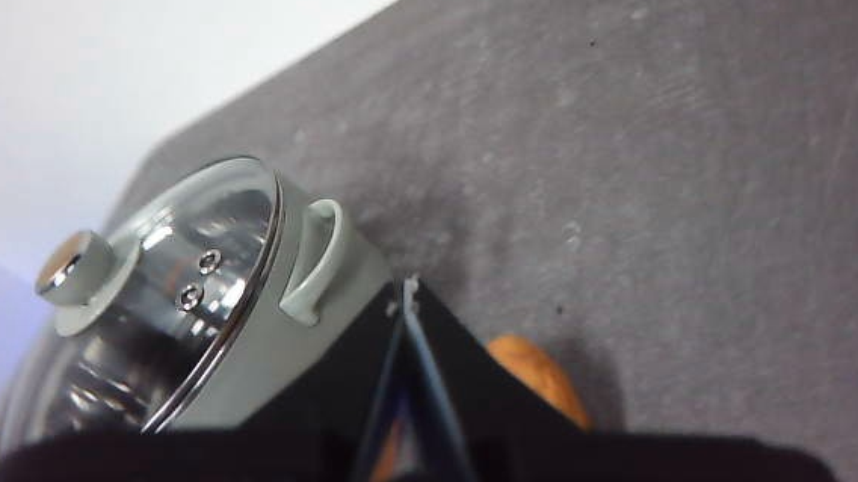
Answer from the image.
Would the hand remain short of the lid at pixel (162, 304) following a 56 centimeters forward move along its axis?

Nope.

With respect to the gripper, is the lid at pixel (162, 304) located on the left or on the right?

Left.

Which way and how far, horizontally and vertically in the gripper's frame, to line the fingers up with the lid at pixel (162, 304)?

Left: 17.3 centimeters, down: 19.6 centimeters.

